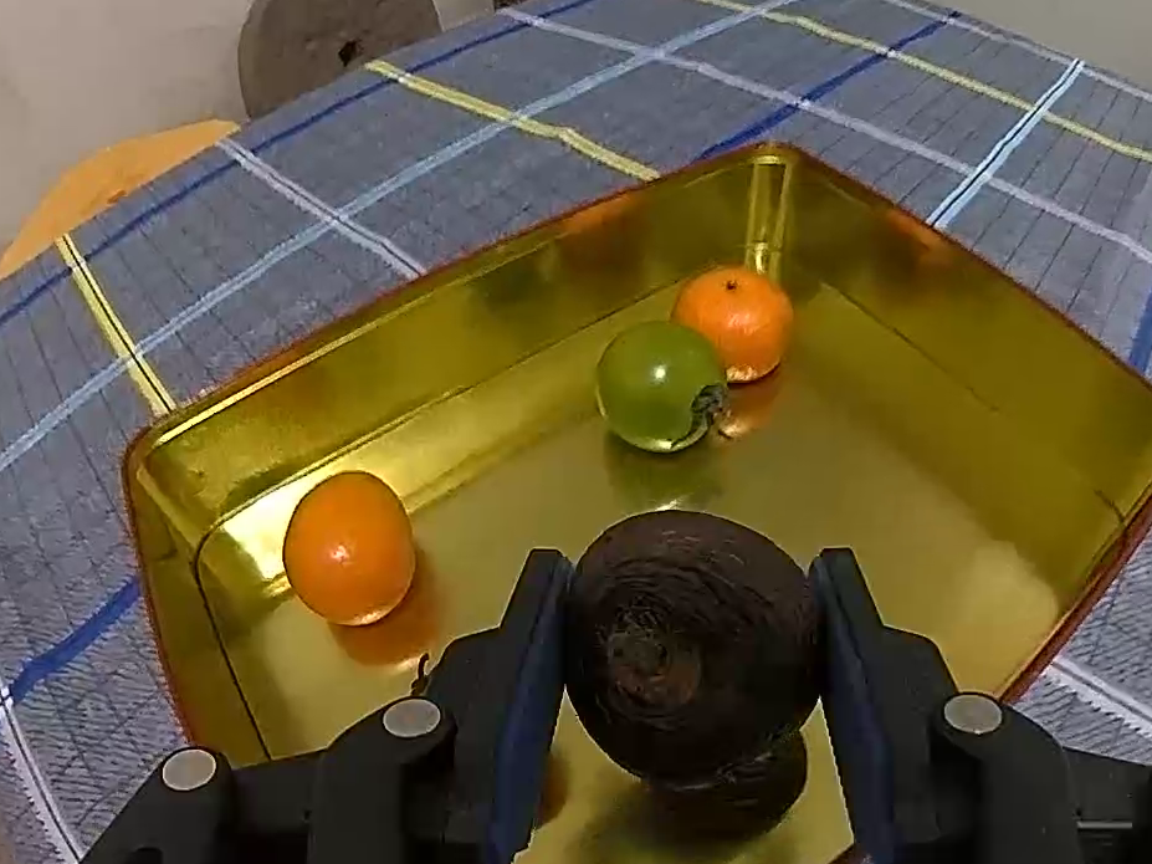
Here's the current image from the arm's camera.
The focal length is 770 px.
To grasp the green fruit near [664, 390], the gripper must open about 3.6 cm.
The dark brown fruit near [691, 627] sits 10.3 cm from the camera.
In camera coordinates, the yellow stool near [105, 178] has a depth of 66.8 cm.
